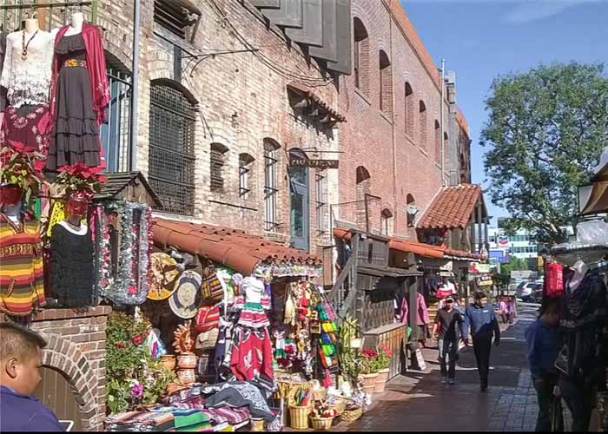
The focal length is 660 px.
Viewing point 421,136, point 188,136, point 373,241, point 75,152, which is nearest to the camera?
point 75,152

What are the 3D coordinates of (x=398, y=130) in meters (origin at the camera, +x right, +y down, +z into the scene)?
(3.07, -2.82, 21.42)

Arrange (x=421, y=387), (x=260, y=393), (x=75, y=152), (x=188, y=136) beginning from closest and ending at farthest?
1. (x=75, y=152)
2. (x=260, y=393)
3. (x=188, y=136)
4. (x=421, y=387)

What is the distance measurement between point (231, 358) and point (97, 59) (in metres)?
3.80

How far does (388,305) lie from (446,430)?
1339cm

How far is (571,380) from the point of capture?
20.2 ft

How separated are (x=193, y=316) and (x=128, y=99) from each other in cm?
292

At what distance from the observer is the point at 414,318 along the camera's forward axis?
52.9 feet

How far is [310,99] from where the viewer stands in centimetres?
1357

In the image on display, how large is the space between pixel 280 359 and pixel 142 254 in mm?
3508

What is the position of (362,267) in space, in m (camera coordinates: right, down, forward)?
(1.13, 0.98, 12.70)

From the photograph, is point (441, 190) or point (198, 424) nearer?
point (198, 424)

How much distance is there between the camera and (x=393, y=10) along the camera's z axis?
70.0 feet

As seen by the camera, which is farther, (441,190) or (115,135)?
(441,190)

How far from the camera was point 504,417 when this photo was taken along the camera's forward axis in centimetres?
939

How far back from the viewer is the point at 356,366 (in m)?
10.8

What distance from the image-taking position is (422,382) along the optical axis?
41.7 ft

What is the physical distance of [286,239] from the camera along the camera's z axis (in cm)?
1288

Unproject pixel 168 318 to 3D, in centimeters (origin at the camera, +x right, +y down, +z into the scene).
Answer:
(-181, 136, 882)

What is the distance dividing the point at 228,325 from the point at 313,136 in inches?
281

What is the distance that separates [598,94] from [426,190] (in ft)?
27.7

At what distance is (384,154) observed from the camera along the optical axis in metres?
19.6
